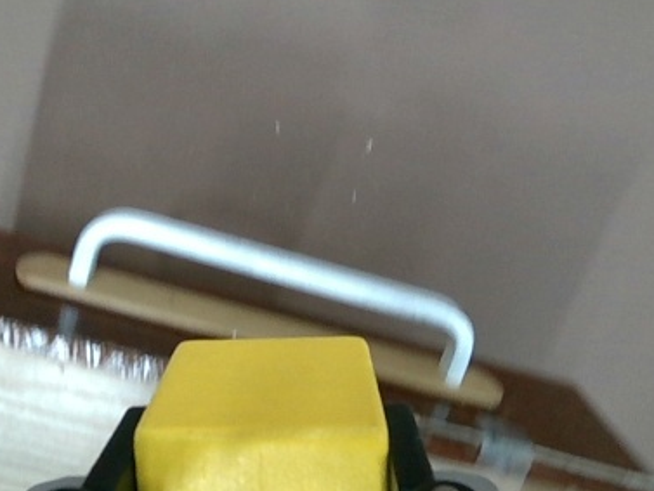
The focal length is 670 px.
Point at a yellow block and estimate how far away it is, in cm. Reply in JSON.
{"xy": [261, 436], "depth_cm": 12.7}
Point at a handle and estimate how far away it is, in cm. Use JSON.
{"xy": [160, 233], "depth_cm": 25.3}
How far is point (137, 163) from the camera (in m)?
0.393
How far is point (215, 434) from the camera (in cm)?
12.8
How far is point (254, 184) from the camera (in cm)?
39.9
